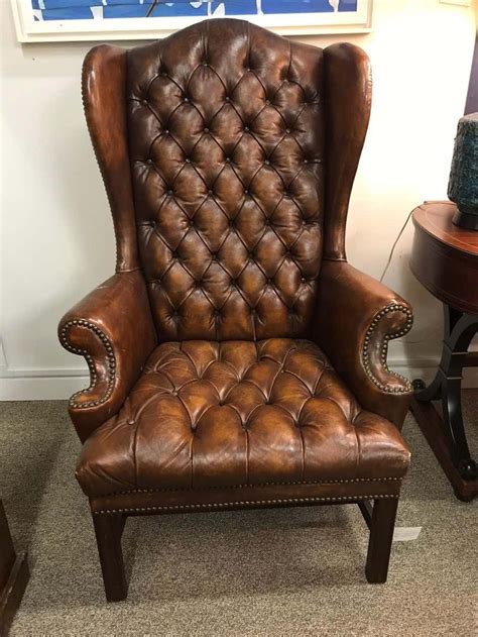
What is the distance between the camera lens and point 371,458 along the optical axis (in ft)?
3.74

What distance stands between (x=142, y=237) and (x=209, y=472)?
2.40ft

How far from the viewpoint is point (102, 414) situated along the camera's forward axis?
1.19 meters

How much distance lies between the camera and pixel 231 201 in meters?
1.54

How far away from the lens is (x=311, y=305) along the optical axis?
1.59 metres

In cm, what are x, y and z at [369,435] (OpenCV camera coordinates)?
(28, 25, 116)

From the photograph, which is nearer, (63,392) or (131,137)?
(131,137)

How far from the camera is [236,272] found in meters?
1.58

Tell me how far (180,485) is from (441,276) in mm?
851

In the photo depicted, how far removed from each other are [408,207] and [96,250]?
1.08 meters

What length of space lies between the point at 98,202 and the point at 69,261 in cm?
24

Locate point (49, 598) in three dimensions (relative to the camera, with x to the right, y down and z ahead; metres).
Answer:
(-0.46, 0.68, 1.32)

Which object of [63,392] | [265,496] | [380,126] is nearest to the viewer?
[265,496]

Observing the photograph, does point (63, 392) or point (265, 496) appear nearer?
point (265, 496)

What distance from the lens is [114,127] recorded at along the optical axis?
1.44m

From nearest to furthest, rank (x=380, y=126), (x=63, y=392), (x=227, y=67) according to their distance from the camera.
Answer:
(x=227, y=67) → (x=380, y=126) → (x=63, y=392)

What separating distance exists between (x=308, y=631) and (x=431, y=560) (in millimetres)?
393

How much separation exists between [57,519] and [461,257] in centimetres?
130

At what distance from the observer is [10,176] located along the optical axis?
1752 mm

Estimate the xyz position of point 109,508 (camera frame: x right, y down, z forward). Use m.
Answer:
(-0.28, 0.41, 1.17)

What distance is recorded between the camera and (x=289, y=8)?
5.17ft

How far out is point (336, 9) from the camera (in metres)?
1.57
